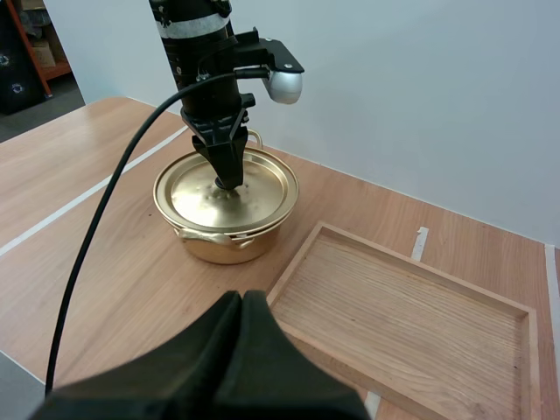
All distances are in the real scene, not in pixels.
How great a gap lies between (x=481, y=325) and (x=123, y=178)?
1.690 feet

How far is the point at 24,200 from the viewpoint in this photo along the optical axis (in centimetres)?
46.8

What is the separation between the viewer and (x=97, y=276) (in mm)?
387

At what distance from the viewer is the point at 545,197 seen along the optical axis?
17.16 inches

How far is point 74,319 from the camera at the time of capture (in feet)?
1.14

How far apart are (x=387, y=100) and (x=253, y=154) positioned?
19.5 cm

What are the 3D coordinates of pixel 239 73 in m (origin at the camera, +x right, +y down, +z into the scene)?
(-0.037, -0.120, 0.288)

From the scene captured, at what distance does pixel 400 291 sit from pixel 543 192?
0.776 feet

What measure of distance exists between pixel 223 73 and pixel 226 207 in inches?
5.75

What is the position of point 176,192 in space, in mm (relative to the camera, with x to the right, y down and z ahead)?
(-125, -25, 400)

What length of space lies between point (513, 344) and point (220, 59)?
40.1cm

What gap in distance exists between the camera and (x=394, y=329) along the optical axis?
0.35m

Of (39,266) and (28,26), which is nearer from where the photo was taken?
(39,266)

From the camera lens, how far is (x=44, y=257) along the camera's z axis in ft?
1.31

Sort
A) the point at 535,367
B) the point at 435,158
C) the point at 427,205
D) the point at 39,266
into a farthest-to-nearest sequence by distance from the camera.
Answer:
the point at 427,205, the point at 435,158, the point at 39,266, the point at 535,367

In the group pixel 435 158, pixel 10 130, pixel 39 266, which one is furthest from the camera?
pixel 10 130

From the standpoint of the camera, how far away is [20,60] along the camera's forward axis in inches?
77.78

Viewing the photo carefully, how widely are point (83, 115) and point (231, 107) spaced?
480mm

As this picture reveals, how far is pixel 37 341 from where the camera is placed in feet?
1.08

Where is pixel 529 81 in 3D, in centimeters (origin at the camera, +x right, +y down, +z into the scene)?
(27.2, -14.5, 36.9)

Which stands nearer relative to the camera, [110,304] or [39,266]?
[110,304]

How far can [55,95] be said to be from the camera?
2256 mm

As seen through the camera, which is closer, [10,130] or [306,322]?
[306,322]
